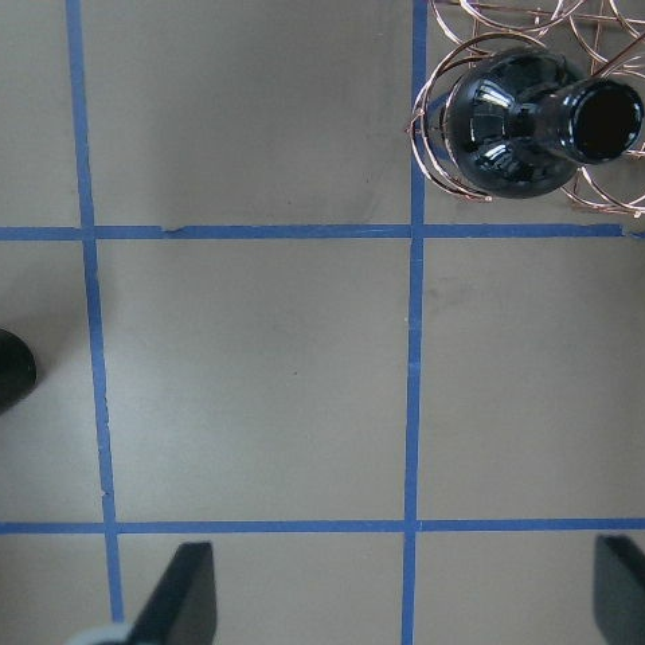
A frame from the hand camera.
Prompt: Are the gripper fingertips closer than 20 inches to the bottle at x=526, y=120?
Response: yes

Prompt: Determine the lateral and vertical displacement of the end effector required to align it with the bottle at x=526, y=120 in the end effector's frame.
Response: right 2.3 inches, up 5.3 inches

